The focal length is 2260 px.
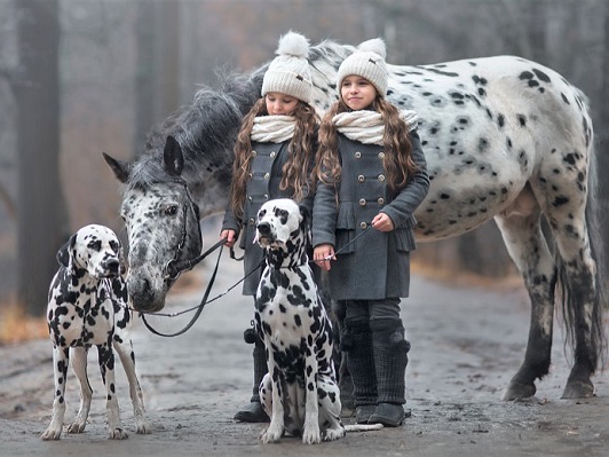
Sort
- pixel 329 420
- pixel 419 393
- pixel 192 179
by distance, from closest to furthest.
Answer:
pixel 329 420
pixel 192 179
pixel 419 393

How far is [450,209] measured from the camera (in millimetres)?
15116

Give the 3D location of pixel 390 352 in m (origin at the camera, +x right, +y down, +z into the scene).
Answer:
(0.48, 0.69, 12.56)

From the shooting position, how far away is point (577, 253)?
1664 centimetres

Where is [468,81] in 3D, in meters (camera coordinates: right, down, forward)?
(1.17, -1.04, 16.13)

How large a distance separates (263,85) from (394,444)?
248cm

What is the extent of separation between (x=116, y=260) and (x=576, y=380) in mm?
5597

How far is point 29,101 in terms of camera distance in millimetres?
28196

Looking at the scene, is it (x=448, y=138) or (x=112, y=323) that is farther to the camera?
(x=448, y=138)

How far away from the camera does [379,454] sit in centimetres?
1092

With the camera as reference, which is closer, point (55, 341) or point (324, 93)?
point (55, 341)

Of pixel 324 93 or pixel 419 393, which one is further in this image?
pixel 419 393

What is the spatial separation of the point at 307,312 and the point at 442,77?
504 centimetres

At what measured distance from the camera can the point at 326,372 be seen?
11587 mm

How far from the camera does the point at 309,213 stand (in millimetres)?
12149

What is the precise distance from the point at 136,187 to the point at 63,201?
1598 cm

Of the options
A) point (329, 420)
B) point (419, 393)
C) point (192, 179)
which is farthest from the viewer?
point (419, 393)

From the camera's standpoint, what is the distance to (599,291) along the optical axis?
16812mm

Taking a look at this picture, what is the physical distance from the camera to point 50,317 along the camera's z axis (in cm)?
1157

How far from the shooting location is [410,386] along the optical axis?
1796cm

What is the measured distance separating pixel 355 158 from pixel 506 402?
3540 mm

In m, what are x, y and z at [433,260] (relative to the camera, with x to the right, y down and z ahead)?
(2.95, 0.73, 51.87)

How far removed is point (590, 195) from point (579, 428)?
4802mm
